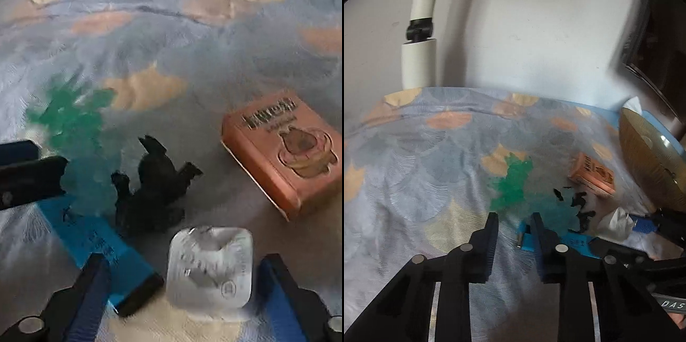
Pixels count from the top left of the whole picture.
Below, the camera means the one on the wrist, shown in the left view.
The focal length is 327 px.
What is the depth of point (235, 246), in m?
0.10
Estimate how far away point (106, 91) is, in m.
0.21
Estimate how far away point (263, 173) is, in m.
0.13
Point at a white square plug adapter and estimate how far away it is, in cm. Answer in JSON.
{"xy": [212, 273], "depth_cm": 9.7}
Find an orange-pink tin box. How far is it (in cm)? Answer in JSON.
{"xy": [289, 152], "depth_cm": 13.2}
